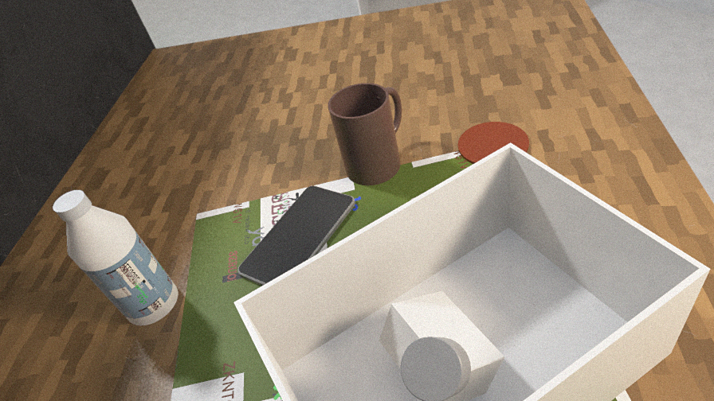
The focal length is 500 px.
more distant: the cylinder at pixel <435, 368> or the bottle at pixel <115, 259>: The bottle.
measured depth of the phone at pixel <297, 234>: 0.62 m.
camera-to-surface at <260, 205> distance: 0.68 m.
